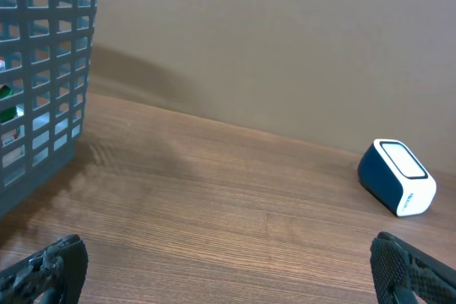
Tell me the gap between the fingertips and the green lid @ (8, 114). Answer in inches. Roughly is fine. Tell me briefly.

Measured from the fingertips, the green lid @ (8, 114) is 10 in away.

